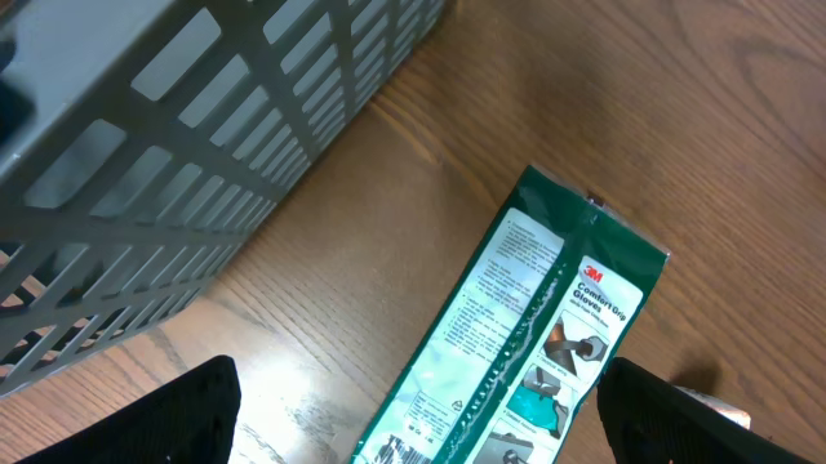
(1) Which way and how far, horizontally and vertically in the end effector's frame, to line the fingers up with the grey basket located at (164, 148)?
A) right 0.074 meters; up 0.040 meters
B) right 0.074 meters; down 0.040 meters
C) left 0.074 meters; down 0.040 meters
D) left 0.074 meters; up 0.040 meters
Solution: D
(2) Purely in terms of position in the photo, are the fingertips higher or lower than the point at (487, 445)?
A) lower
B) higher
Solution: B
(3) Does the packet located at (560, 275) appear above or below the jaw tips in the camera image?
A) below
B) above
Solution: B
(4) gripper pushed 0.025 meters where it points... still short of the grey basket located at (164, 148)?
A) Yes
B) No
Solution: A
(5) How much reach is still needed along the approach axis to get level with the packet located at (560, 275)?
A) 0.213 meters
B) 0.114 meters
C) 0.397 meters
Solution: A
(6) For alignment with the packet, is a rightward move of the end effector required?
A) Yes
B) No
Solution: A
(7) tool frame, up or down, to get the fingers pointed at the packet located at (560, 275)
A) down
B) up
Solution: A
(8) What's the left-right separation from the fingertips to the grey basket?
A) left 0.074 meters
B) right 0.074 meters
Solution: A
